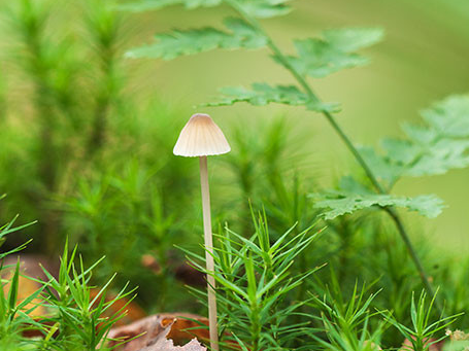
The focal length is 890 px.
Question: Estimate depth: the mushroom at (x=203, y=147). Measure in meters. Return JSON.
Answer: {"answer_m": 0.191}

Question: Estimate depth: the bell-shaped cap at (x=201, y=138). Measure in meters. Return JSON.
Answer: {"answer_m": 0.191}

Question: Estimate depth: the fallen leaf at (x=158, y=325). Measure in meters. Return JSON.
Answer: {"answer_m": 0.210}

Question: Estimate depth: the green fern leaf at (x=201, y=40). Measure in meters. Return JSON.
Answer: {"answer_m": 0.235}

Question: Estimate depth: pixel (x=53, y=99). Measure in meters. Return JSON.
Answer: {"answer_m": 0.306}

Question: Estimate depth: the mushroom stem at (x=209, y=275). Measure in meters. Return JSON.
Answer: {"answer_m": 0.200}

